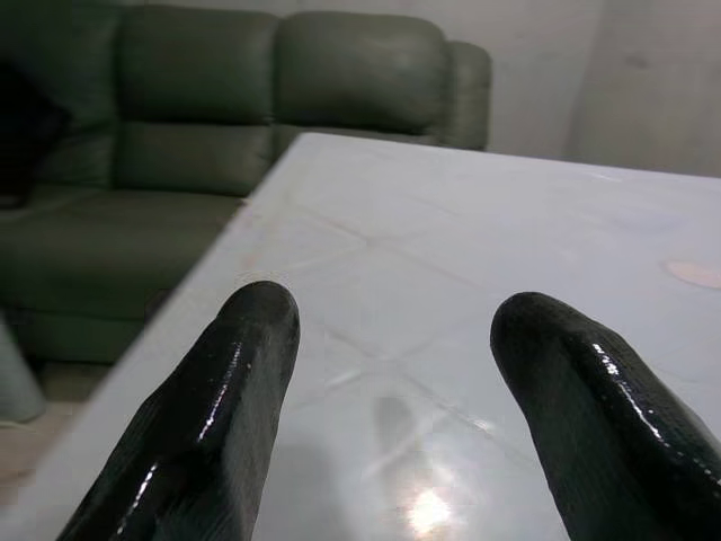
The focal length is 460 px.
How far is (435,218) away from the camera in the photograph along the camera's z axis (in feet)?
1.527

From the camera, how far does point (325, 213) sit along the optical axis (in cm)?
44.6

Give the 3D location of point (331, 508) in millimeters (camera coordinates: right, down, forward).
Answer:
(-12, 89, 168)

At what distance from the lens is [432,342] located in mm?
268

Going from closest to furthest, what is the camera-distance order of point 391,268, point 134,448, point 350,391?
1. point 134,448
2. point 350,391
3. point 391,268

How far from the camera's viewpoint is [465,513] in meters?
0.172

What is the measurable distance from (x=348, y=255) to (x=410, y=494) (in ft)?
0.702

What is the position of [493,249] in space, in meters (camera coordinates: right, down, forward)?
(0.113, -0.015, 0.405)

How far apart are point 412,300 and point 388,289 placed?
21mm

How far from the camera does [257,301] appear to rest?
0.296 ft

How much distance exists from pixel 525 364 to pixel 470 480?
0.117 m

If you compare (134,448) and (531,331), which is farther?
(531,331)

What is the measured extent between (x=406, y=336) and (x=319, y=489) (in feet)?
0.375

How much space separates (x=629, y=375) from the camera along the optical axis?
67 millimetres

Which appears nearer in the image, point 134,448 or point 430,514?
point 134,448

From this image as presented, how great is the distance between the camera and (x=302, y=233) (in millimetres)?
397

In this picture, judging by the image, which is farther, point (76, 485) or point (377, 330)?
point (377, 330)

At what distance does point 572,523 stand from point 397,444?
5.21 inches

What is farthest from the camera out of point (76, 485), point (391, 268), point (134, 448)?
point (391, 268)

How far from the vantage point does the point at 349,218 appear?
443 millimetres

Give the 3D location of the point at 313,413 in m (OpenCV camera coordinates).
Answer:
(-0.024, 0.067, 0.210)

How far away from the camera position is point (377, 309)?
0.296 meters

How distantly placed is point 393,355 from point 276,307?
170mm
